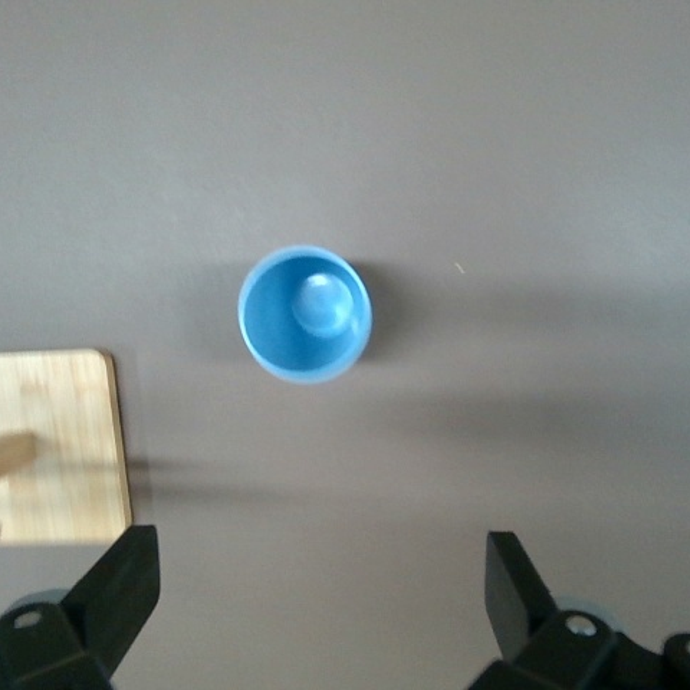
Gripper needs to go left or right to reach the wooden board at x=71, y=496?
left
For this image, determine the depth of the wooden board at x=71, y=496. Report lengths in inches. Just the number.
17.9
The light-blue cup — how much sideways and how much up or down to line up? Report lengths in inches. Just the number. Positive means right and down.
(-1.3, -3.0)
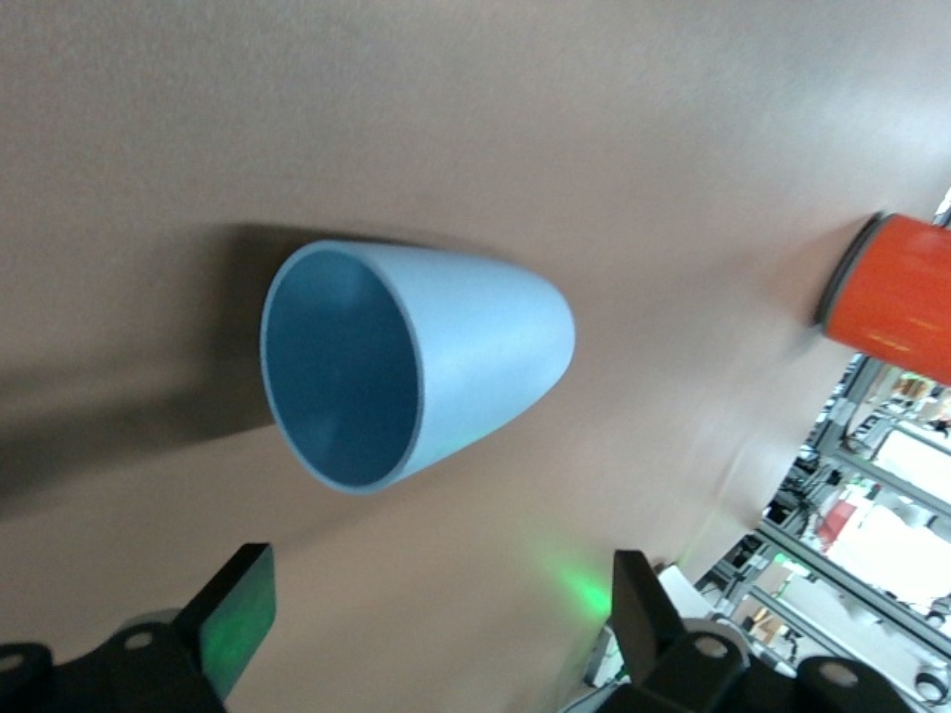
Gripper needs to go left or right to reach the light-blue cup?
left
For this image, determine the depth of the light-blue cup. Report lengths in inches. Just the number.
9.0
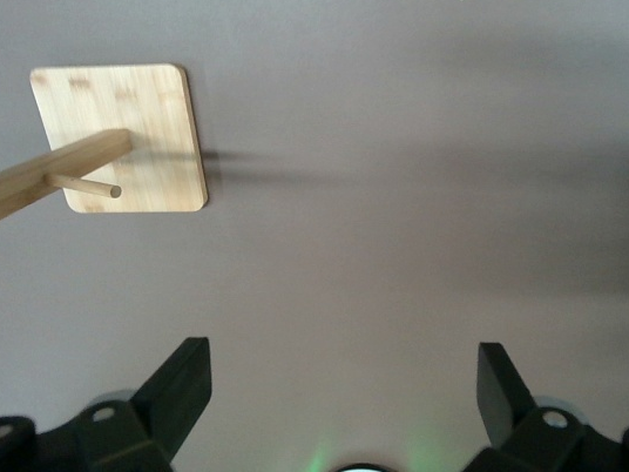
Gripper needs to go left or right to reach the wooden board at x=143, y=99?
left
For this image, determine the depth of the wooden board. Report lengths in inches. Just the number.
18.3
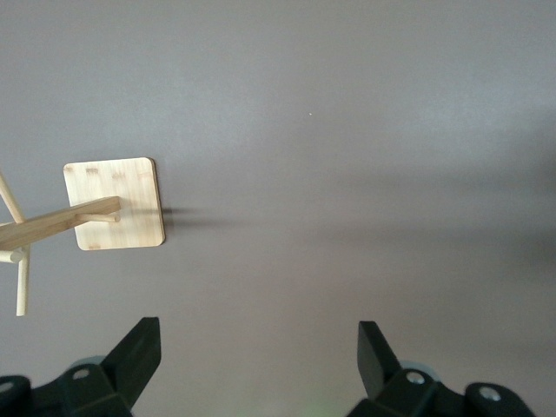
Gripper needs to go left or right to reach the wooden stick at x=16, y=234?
left
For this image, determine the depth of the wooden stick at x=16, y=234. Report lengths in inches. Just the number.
14.4
